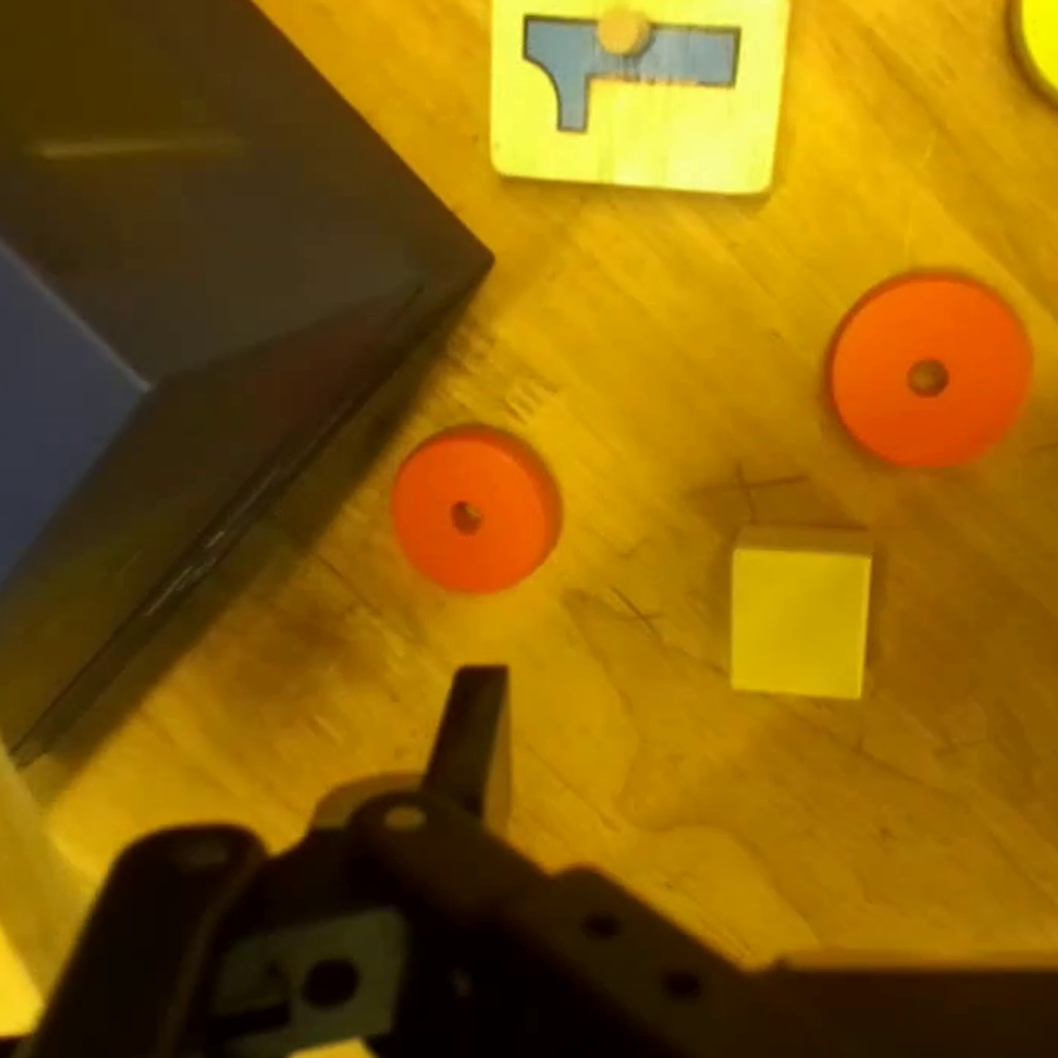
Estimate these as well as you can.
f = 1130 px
> To grasp the yellow square block at pixel (x=801, y=571), what opening width is needed, in centimetres?
About 2.7 cm
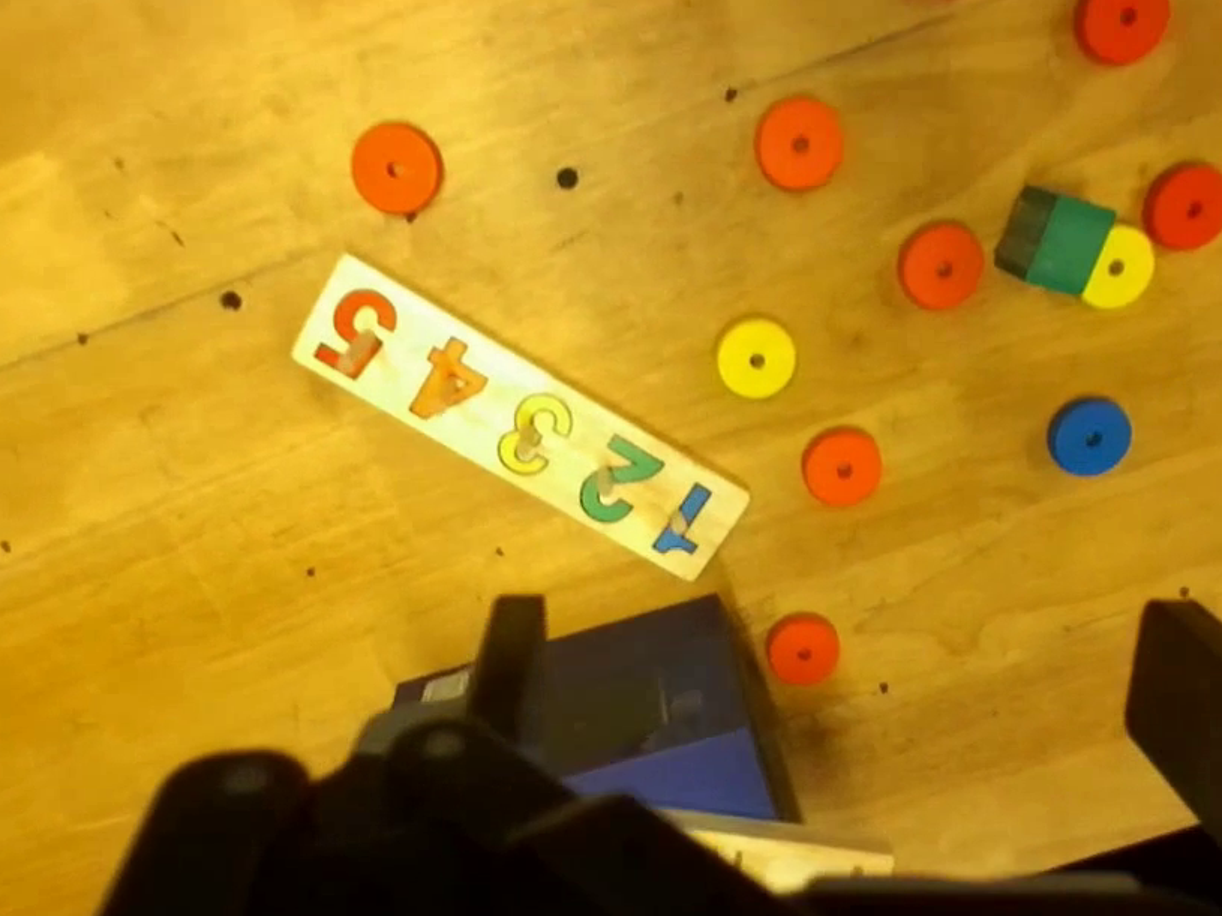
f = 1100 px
> To grasp the blue disc, what opening width is needed, in centimetres?
About 3.9 cm
